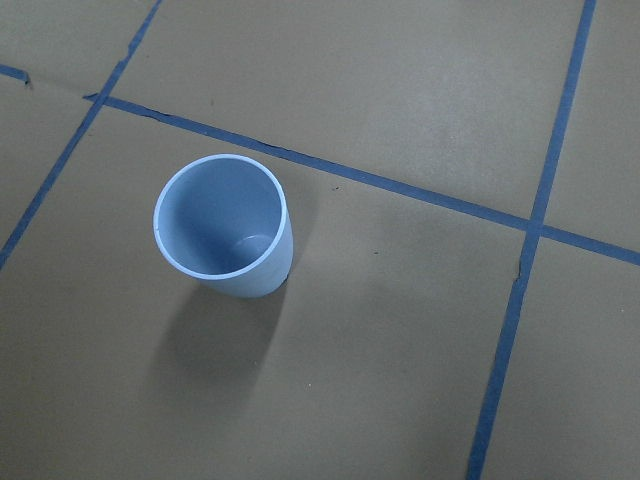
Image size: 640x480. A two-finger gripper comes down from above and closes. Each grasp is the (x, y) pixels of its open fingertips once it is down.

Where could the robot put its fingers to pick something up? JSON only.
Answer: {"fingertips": [[172, 273], [289, 193]]}

